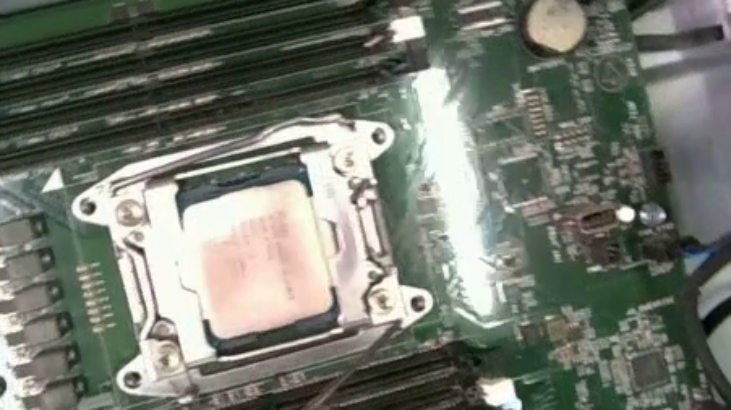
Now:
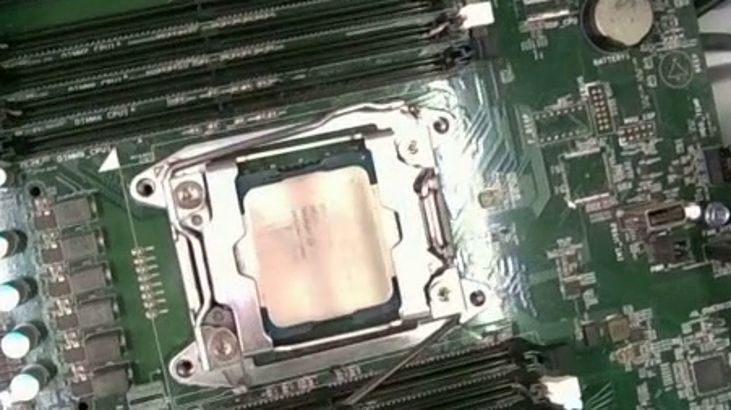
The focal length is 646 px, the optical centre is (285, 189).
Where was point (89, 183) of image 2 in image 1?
[33, 204]
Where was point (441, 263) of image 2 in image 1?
[380, 271]
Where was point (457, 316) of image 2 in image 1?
[399, 322]
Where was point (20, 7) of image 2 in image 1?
out of view
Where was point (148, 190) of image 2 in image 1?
[91, 209]
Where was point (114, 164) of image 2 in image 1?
[58, 184]
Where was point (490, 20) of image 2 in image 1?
[420, 33]
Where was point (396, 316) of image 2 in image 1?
[336, 324]
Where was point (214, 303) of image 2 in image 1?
[158, 317]
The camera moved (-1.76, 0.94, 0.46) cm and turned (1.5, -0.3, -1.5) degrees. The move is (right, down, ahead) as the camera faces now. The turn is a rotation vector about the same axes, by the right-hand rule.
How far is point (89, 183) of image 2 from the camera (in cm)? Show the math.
Same point in image 1: (33, 204)
Lens distortion: small
Without the rotation = (33, 204) rotated by (-1.5, 0.3, 1.5) degrees = (36, 214)
Shift in x = 36 - 89 = -53 px
Pixels from centre = 36 - 285 = -249 px
Depth = (focal length * move right - pixels from centre * move ahead) / shift = (646 * (-1.76) - (-249) * 0.46) / (-53) = (-1136.96 - (-114.54)) / (-53) = -1022.42 / (-53) = 19.3 cm
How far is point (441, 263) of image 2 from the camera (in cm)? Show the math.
Same point in image 1: (380, 271)
Lens distortion: small
Without the rotation = (380, 271) rotated by (-1.5, 0.3, 1.5) degrees = (381, 291)
Shift in x = 381 - 441 = -60 px
Pixels from centre = 381 - 285 = 96 px
Depth = (focal length * move right - pixels from centre * move ahead) / shift = (646 * (-1.76) - 96 * 0.46) / (-60) = (-1136.96 - 44.16) / (-60) = -1181.12 / (-60) = 19.7 cm
